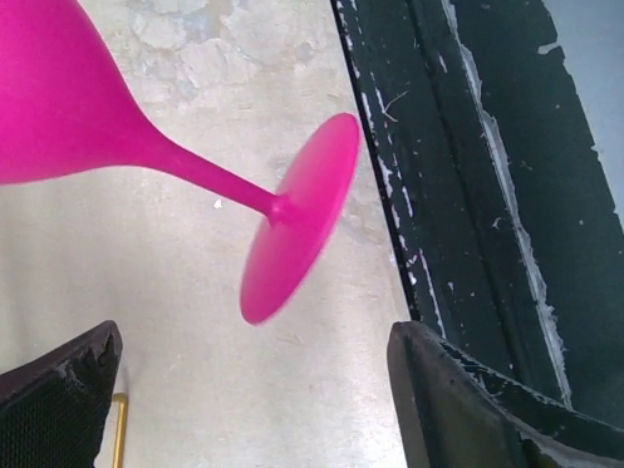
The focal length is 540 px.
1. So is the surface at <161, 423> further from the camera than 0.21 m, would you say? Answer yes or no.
Yes
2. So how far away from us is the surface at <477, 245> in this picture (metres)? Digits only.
0.294
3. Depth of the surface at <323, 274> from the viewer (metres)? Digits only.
0.312
